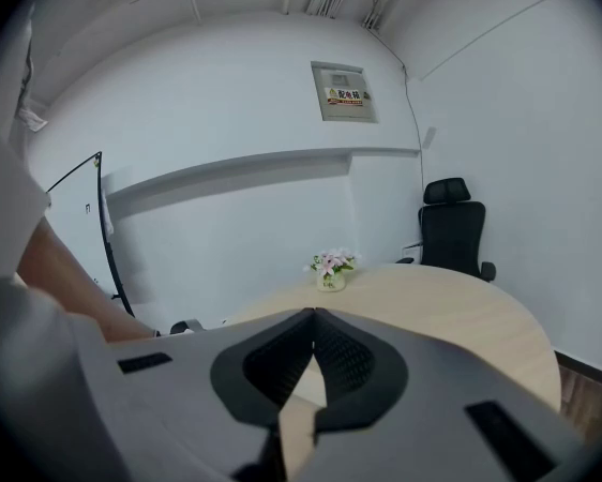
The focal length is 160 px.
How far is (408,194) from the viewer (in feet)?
3.582

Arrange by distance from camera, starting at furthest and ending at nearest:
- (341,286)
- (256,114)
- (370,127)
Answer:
(370,127) → (256,114) → (341,286)

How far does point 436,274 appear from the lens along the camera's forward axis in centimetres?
55.4

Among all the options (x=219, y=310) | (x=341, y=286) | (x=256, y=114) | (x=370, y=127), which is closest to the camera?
(x=341, y=286)

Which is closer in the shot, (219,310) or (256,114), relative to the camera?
(256,114)

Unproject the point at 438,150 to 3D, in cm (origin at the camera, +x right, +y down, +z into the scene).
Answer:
(104.9, -68.1, 87.3)

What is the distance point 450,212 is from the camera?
0.881 meters

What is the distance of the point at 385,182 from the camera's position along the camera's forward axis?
1.051 meters

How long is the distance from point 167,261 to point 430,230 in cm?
195.9

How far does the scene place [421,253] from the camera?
1.126m

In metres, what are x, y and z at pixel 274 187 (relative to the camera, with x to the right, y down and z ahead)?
(-0.178, -0.352, 1.036)

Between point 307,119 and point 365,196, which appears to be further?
point 365,196

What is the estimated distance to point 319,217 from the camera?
3.632 ft

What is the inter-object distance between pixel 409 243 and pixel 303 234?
0.870 metres

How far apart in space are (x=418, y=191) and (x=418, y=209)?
0.154 metres

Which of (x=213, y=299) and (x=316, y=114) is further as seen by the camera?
(x=213, y=299)

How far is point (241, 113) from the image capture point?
792 mm

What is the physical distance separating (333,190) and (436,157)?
88.1cm

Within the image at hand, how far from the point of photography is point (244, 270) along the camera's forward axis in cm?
107.0

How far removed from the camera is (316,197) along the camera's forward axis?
1.086 meters

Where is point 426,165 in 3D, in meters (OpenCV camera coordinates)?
(1.025, -0.607, 1.011)

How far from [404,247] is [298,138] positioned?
1.125m

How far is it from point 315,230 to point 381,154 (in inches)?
29.89
